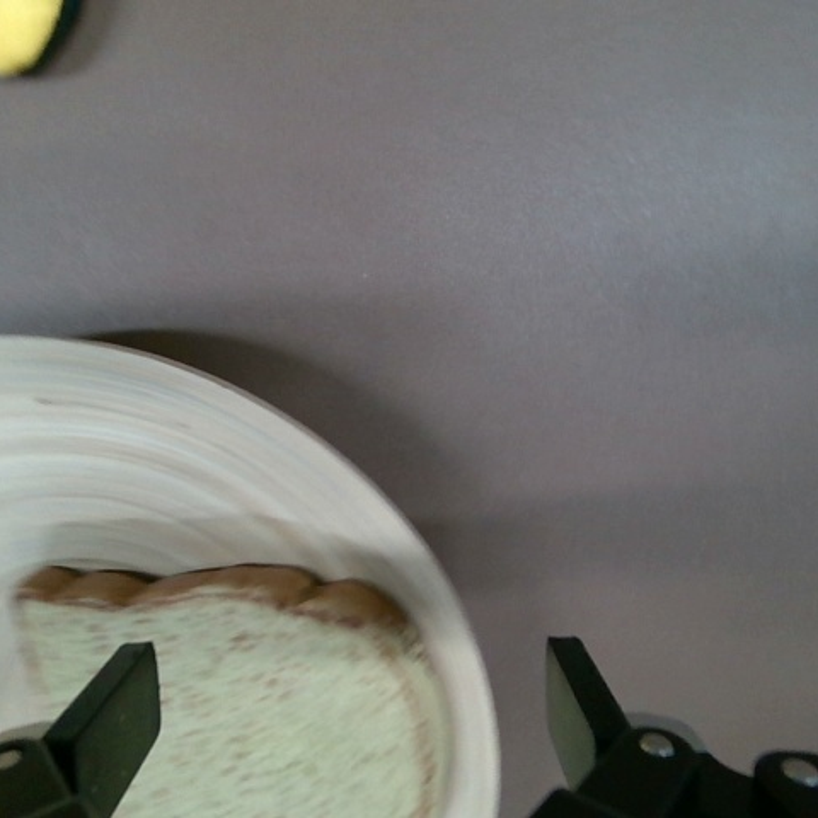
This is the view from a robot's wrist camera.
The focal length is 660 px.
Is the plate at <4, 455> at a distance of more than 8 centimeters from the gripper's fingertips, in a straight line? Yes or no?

yes

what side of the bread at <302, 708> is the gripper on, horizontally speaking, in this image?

right

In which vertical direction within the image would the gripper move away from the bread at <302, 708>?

up

